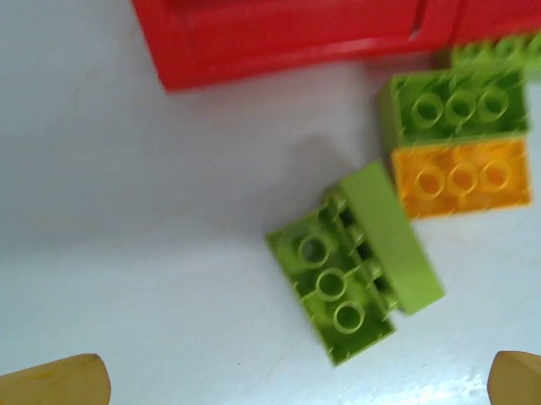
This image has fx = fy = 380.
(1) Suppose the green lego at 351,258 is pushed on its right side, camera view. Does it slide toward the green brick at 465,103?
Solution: No.
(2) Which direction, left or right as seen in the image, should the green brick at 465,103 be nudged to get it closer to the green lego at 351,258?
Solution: Left.
